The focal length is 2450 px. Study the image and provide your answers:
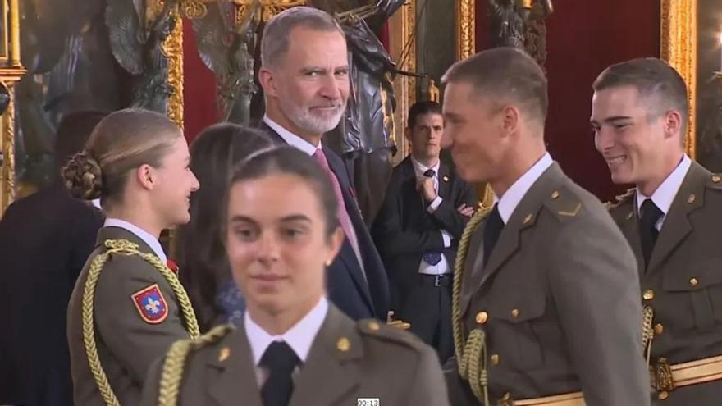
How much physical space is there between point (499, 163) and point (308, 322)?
135cm

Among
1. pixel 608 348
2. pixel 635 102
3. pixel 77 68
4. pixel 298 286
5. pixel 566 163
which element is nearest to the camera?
pixel 298 286

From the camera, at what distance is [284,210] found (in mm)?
3428

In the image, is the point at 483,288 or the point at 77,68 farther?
the point at 77,68

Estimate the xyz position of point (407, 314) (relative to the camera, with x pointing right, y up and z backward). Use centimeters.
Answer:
(21, -51, -1111)

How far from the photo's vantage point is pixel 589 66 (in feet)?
53.6

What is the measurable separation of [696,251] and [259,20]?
6068 millimetres

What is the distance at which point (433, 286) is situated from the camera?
11.1m

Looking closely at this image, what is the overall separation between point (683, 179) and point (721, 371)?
0.53 meters

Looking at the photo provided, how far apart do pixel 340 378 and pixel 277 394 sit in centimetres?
9

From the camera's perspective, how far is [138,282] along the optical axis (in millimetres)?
4723

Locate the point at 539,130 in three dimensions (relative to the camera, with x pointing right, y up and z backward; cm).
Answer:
(35, 14, -480)

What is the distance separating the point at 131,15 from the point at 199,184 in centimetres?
612

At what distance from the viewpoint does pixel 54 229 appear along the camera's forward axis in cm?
720

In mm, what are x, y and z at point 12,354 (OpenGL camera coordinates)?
(-1064, -464, -7477)

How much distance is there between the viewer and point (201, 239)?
15.8 feet

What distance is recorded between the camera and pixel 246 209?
3447 millimetres

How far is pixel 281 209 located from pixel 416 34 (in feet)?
35.7

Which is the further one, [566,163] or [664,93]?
[566,163]

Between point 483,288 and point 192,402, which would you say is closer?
point 192,402

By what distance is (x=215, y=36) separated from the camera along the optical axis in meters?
11.7

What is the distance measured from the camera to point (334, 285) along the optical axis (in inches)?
212

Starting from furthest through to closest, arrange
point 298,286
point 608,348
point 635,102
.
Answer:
point 635,102 → point 608,348 → point 298,286
